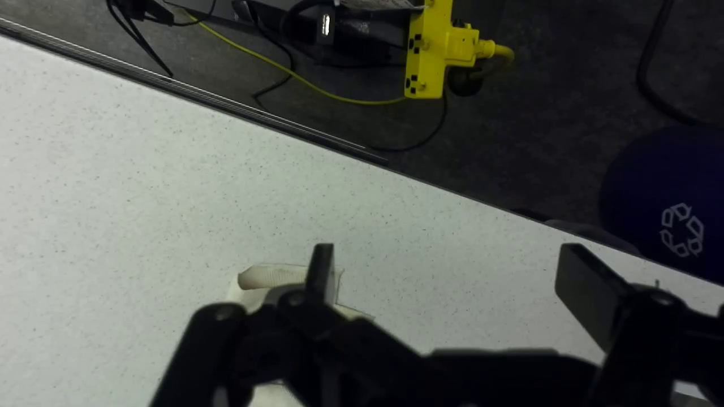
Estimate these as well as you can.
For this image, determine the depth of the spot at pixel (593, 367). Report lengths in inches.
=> I'd say 3.6 inches.
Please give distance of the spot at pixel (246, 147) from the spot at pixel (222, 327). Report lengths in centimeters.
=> Estimated: 33.6 centimeters.
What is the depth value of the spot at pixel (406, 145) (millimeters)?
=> I'd say 1344 millimeters.
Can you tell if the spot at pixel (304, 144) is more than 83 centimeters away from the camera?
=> No.
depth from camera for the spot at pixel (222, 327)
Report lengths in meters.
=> About 0.102 meters from the camera.
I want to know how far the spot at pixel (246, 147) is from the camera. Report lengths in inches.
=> Approximately 16.4 inches.
